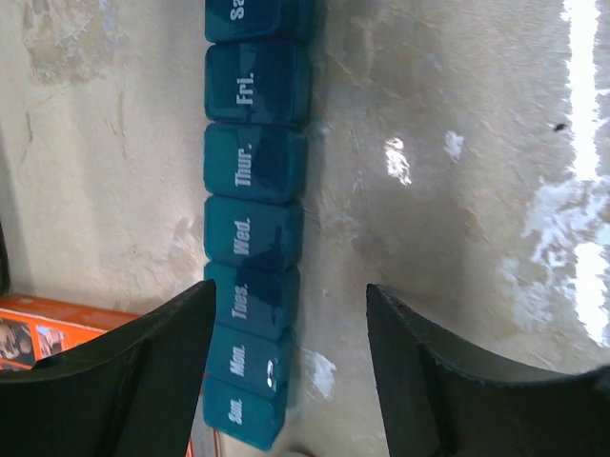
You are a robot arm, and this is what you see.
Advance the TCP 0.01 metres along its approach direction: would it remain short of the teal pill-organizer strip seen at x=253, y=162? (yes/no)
yes
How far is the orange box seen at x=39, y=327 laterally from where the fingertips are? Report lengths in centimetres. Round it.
It's 15 centimetres to the left.
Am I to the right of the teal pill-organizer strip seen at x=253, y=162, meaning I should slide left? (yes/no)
yes
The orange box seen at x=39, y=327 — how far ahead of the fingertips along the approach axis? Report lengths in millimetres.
Roughly 24 millimetres ahead of the tips.
